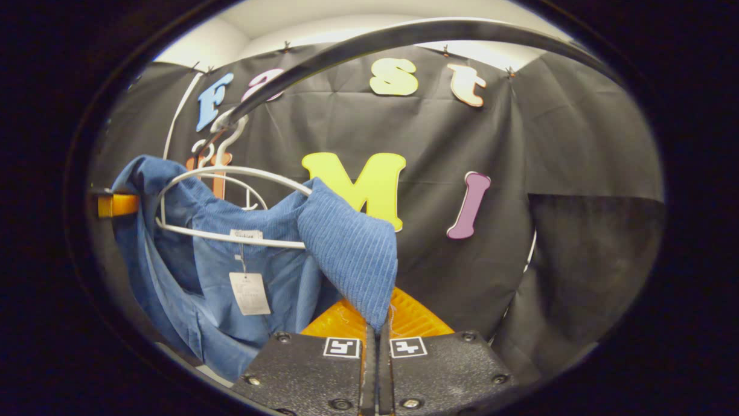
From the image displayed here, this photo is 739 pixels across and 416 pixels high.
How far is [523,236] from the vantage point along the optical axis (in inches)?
22.99

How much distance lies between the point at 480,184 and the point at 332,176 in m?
0.518

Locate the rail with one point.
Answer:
(410, 32)

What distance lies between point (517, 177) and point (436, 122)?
407 millimetres

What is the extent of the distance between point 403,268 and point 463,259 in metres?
0.235

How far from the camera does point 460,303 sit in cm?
64.5

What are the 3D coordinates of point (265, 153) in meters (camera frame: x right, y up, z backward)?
(-0.378, 0.224, -0.610)

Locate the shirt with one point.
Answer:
(350, 247)

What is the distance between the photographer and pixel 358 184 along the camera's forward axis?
0.611 m

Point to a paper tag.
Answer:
(249,293)

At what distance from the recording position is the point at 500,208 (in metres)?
0.615

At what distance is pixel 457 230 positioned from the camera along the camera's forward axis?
637mm

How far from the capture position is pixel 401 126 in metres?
0.623

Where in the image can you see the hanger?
(229, 171)

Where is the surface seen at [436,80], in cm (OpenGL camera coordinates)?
(28.4, 63.4, -63.8)

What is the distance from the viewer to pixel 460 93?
2.052 ft

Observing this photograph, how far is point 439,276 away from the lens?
0.649 metres

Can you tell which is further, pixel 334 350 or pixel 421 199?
pixel 421 199

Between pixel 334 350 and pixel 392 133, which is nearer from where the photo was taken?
pixel 334 350

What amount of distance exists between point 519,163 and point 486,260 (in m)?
0.468
